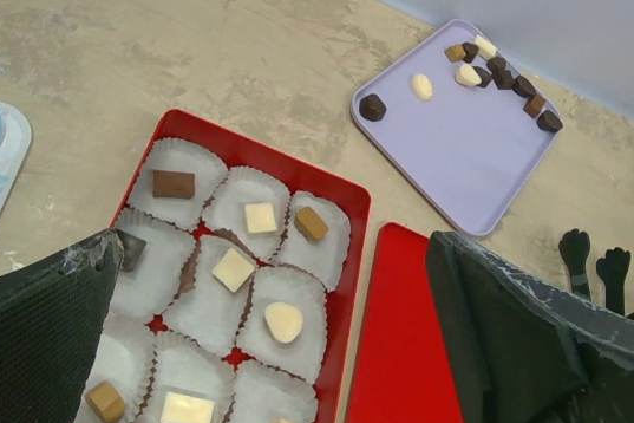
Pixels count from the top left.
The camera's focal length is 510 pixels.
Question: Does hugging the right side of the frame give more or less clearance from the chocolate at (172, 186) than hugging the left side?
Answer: more

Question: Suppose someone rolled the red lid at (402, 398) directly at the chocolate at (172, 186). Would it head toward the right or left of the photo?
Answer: left

